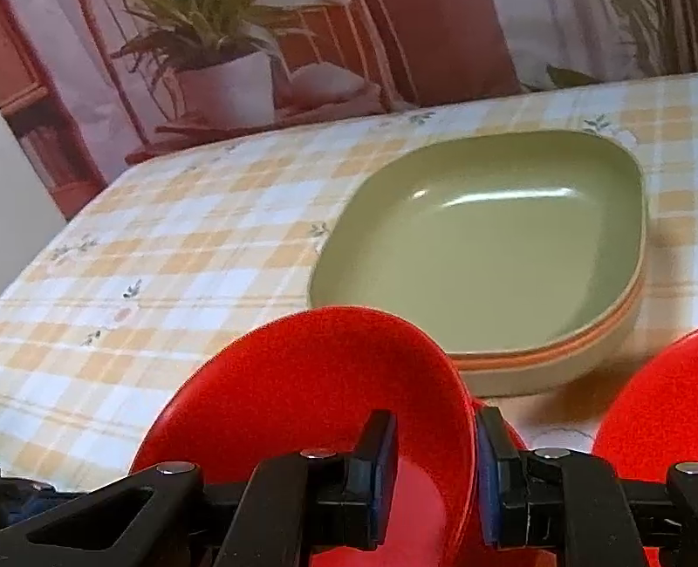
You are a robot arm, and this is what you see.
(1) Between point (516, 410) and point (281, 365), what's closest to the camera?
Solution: I'd say point (281, 365).
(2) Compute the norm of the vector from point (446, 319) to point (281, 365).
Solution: Straight line: 4.5 in.
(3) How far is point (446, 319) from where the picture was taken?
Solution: It's roughly 11.8 in from the lens.
